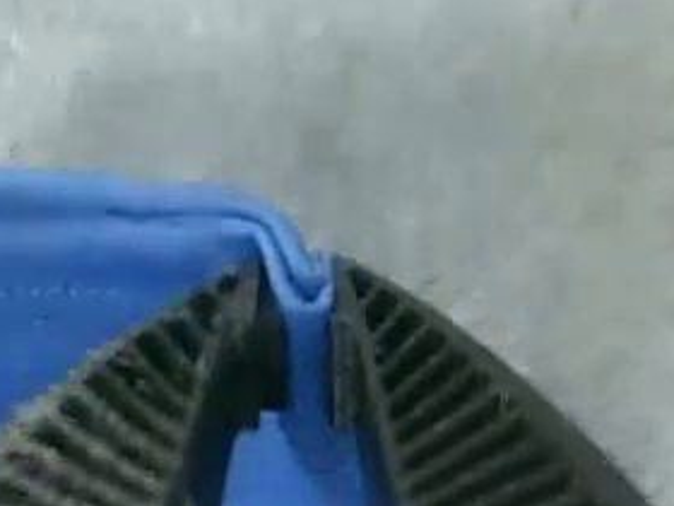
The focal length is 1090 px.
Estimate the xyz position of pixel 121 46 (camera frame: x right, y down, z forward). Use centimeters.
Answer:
(-3.8, -3.6, 19.0)

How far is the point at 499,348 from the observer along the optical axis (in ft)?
0.628

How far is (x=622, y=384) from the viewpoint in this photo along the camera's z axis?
7.47 inches

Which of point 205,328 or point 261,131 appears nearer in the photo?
point 205,328

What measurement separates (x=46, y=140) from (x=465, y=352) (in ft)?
0.354

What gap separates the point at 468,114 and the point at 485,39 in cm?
1.3

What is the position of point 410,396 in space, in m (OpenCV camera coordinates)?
(0.007, 0.014, 0.110)

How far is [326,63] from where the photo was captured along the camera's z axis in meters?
0.186

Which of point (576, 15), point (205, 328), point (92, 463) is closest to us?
point (92, 463)

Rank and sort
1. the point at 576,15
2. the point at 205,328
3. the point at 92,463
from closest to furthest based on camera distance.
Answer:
the point at 92,463 < the point at 205,328 < the point at 576,15

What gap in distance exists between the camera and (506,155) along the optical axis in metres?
0.185

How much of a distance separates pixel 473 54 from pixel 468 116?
0.035 ft

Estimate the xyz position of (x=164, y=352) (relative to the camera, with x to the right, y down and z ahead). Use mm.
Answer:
(-18, 10, 116)

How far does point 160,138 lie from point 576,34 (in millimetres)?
74

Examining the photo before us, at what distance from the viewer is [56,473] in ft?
0.317

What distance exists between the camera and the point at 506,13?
18.0 centimetres

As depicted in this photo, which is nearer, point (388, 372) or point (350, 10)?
point (388, 372)

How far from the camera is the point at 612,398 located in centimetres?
19.0

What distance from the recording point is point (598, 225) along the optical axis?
7.28 inches

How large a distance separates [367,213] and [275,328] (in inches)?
2.41

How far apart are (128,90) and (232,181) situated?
0.080ft

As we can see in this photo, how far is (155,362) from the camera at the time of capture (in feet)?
0.379
